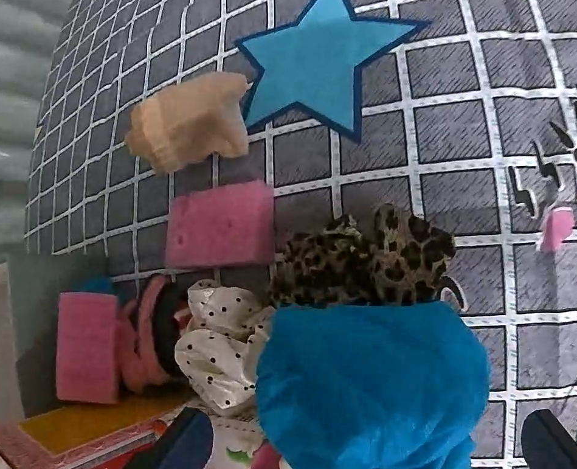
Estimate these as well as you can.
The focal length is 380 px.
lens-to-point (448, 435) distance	0.092 meters
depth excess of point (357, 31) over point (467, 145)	0.038 meters
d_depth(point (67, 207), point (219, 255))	0.143 meters
